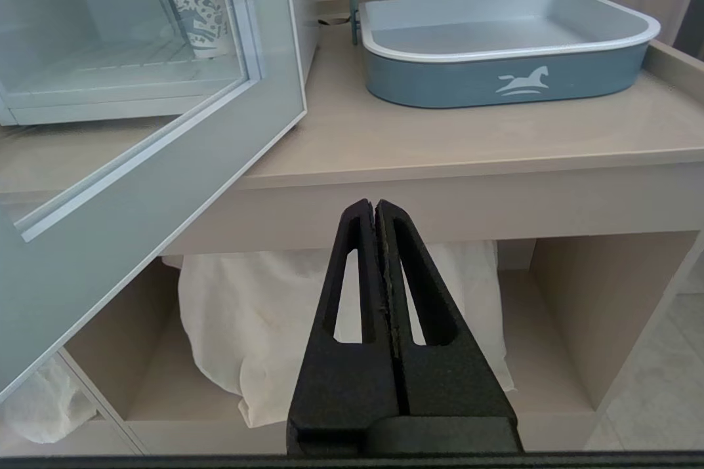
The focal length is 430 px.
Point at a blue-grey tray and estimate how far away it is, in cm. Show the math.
Position in the image: (495, 72)
Edges: (362, 54), (645, 54)
Span in pixels = 645 − 362 = 283 px
Physical span ≈ 31.5 cm
Depth = focal length × physical span / span in pixels = 430 × 31.5 / 283 = 47.9 cm
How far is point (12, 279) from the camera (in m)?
0.21
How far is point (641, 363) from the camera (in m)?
1.13
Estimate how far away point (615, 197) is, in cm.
42.6
